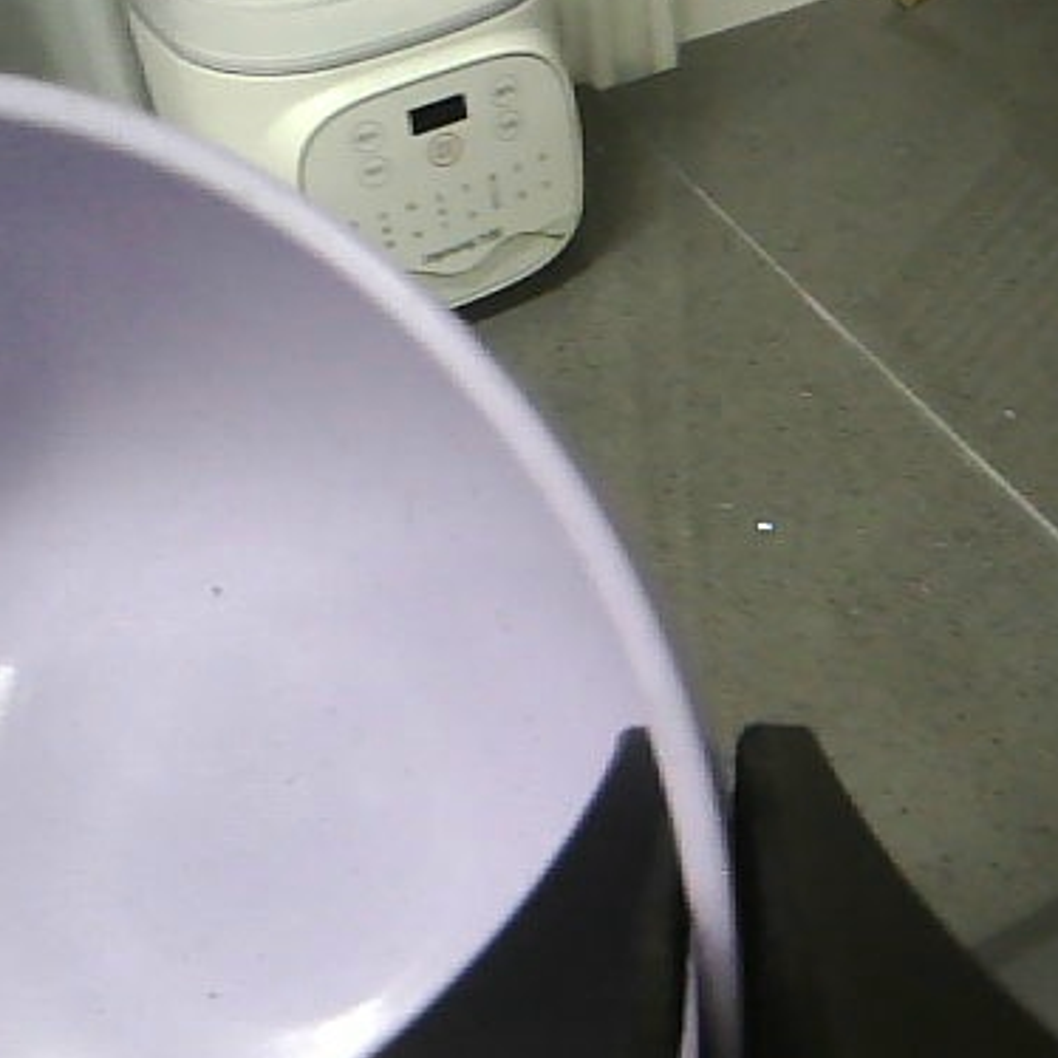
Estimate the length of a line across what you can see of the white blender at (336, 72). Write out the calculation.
True size ≈ 21.1 cm
Endpoints: (148, 84), (560, 58)
Size in pixels = sqrt((560 - 148)^2 + (84 - 58)^2) = 413 px
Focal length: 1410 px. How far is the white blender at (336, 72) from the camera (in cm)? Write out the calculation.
Distance from the camera = focal length * true size / size in pixels = 1410 * 21.1 / 413 = 72.0 cm
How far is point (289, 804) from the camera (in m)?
0.17
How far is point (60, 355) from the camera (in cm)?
15.5
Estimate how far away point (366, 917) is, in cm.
16.8
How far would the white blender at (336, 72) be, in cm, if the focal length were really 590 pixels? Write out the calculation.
Distance from the camera = focal length * true size / size in pixels = 590 * 21.1 / 413 = 30.1 cm
